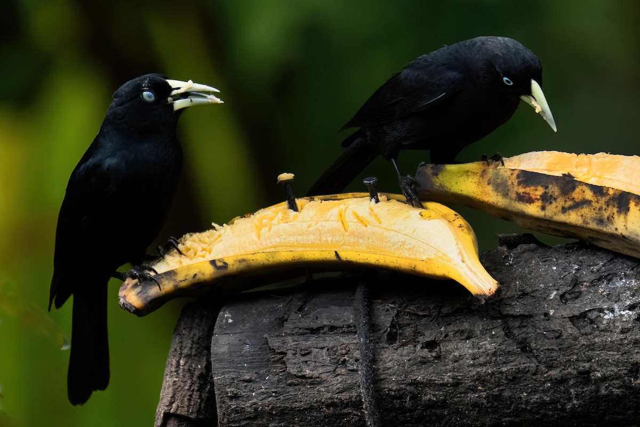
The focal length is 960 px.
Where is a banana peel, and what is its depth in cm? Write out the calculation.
Pixel: (316, 247)
Opposite edges: (124, 283), (472, 231)
Apparent size = √((472 − 124)² + (283 − 231)²) = 352 px
Real size ≈ 22.5 cm
Depth = focal length × real size ÷ apparent size = 960 × 22.5 ÷ 352 = 61.4 cm
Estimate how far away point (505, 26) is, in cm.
84.4
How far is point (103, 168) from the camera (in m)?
0.65
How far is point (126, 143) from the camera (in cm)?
65.6
